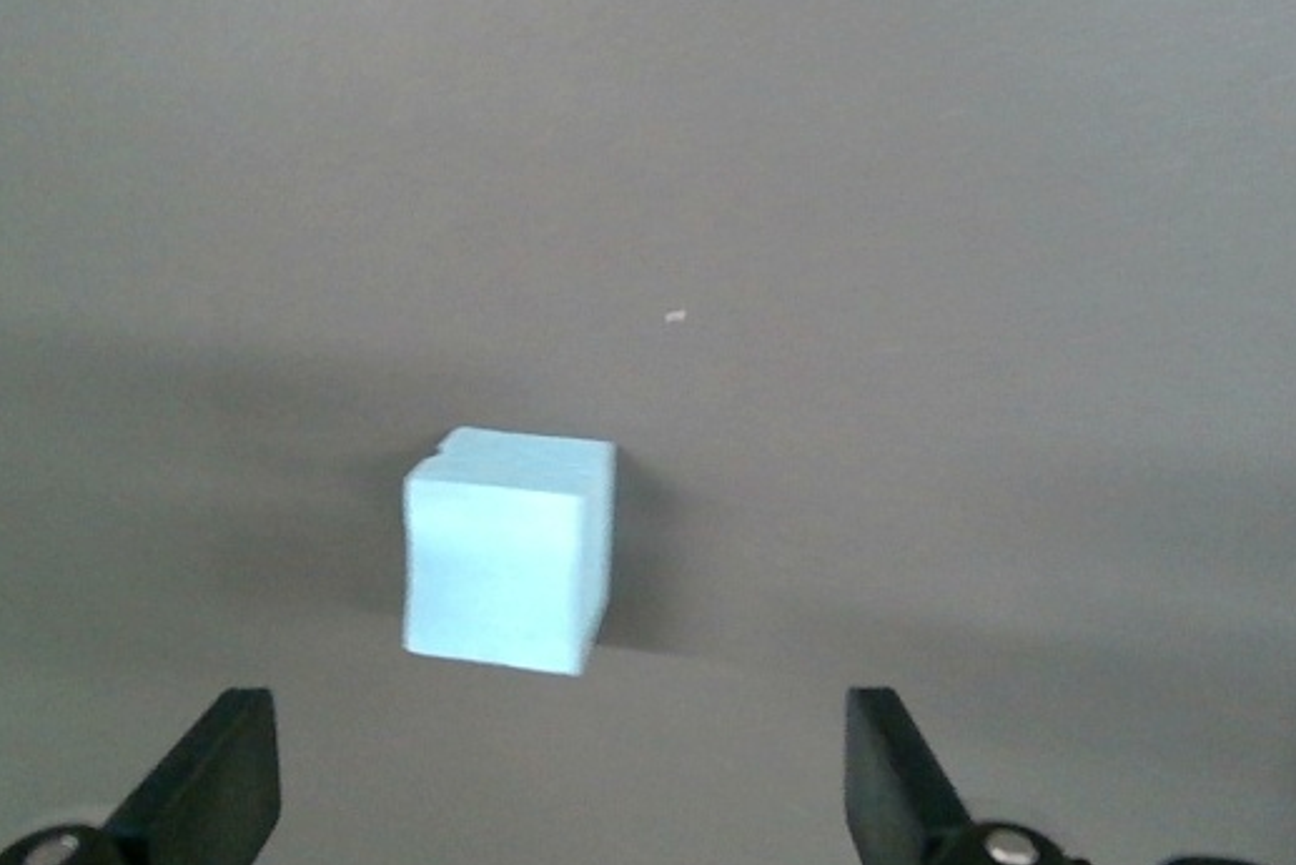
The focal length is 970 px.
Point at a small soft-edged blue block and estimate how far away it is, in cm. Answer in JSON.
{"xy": [507, 512], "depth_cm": 29.0}
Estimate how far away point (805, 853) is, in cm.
37.8
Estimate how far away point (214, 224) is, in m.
0.350
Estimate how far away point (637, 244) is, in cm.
33.2
